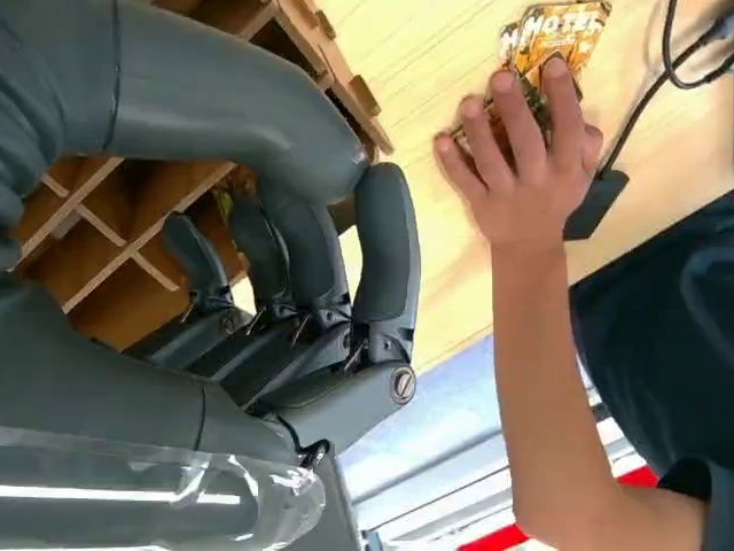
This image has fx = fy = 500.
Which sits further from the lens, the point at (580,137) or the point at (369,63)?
The point at (580,137).

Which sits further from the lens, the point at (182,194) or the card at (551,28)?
The card at (551,28).

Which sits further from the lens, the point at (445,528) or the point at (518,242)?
The point at (445,528).

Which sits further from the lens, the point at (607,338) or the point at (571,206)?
The point at (607,338).

